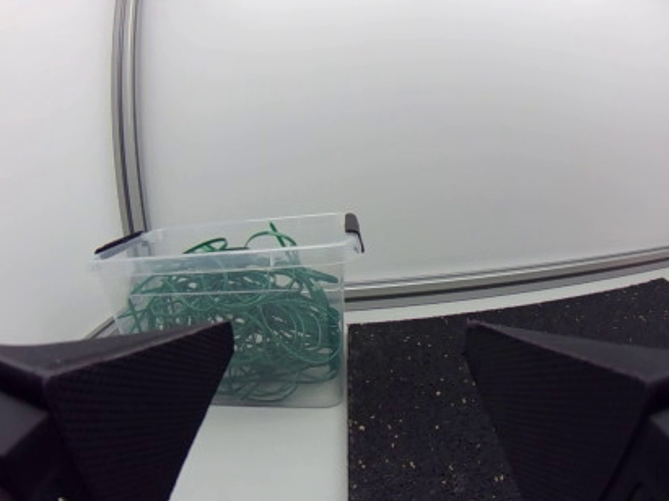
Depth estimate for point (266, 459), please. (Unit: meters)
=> 0.285 m
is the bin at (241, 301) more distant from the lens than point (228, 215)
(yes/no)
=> no
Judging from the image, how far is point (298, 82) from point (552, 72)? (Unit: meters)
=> 0.473 m
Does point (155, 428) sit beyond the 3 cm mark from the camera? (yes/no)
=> yes
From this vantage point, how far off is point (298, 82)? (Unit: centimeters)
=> 57.2 cm
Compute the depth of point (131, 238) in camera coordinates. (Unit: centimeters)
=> 42.4 cm
